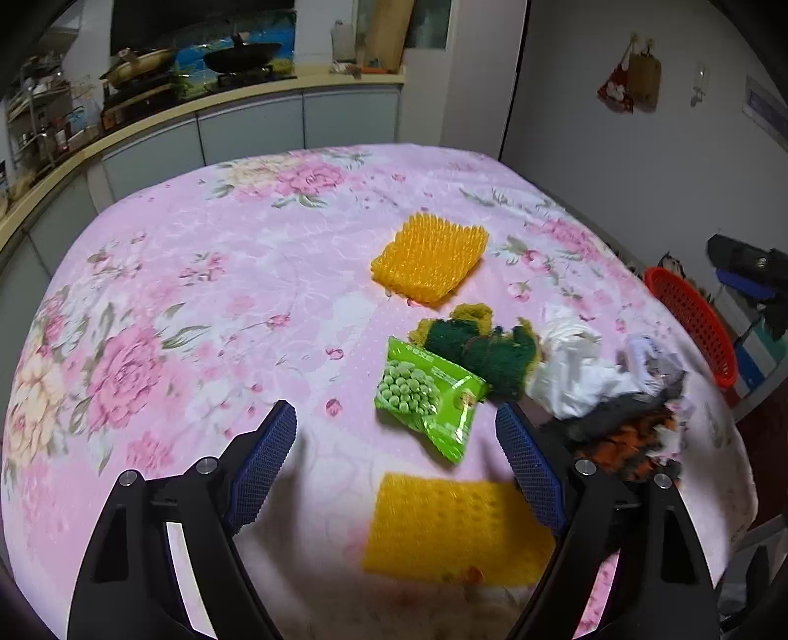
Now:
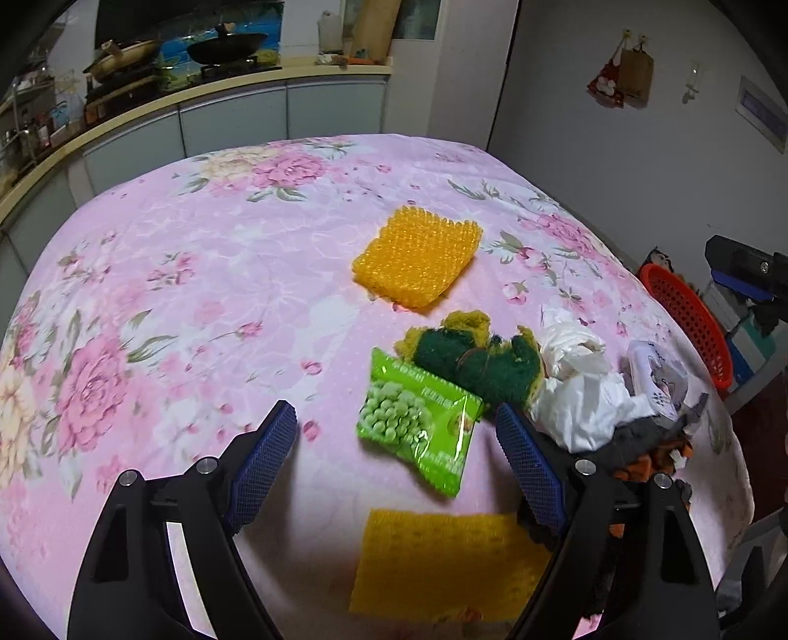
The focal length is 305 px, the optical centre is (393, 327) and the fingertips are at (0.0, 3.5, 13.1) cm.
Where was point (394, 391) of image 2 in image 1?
[407, 369]
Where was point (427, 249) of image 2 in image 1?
[438, 251]
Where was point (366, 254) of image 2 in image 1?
[383, 255]
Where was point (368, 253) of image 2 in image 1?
[385, 254]
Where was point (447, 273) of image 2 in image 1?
[456, 273]
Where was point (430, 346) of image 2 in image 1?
[439, 334]
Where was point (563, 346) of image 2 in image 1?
[560, 336]
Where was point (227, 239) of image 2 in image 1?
[254, 241]
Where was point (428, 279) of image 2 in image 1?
[439, 277]
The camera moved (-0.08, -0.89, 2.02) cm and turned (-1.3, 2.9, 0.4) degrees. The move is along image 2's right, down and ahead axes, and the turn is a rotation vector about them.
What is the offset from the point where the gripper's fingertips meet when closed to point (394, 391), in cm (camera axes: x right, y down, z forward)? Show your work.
Same point in image 1: (407, 369)
Lens distortion: small
Without the rotation = (407, 369) rotated by (1.3, -2.9, -0.4) degrees = (392, 362)
Shift in y = 362 - 391 = -29 px
Pixels from centre = 362 - 327 = 35 px
Depth = (focal length · move down - pixels from centre · move ahead) / shift = (305 · (-0.89) - 35 · 2.02) / (-29) = (-271.45 - 70.7) / (-29) = -342.15 / (-29) = 11.8 cm
Right of the camera = (x - centre x) · depth / focal length = (394 - 393) · 11.8 / 305 = 0.0 cm
Down from the camera = (y - centre y) · depth / focal length = (391 - 327) · 11.8 / 305 = 2.5 cm
Offset = (right, down, depth) - fingertips = (0.0, 2.5, 11.8) - (0.0, 3.5, 13.1) = (0.0, -1.0, -1.3) cm
Is that point where the fingertips would close? maybe
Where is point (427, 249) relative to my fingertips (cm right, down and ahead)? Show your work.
Same point in image 1: (438, 251)
Lens distortion: small
Without the rotation = (438, 251) rotated by (1.3, -2.9, -0.4) degrees = (422, 244)
Shift in x = 422 - 427 = -5 px, too small to triangulate
Depth ≈ 18.6 cm
Right of the camera ≈ 2.2 cm
Down from the camera ≈ -4.9 cm
Offset = (right, down, depth) - fingertips = (2.2, -4.9, 18.6) - (0.0, 3.5, 13.1) = (2.2, -8.4, 5.5) cm
Is that point where the fingertips would close? no
